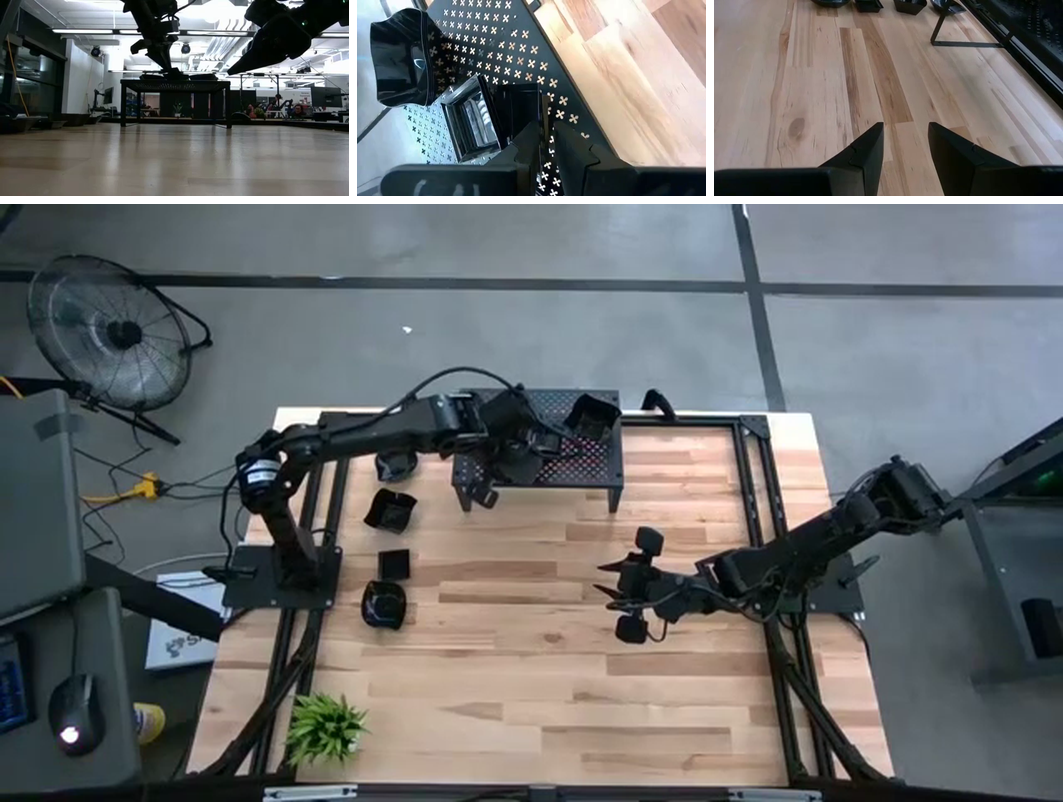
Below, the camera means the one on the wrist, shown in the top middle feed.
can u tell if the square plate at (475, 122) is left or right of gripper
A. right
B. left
B. left

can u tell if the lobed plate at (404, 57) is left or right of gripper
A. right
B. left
B. left

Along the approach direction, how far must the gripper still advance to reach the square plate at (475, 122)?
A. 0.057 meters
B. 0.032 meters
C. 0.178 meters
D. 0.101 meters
A. 0.057 meters

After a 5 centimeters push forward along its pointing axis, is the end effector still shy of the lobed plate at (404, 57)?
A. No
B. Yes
B. Yes

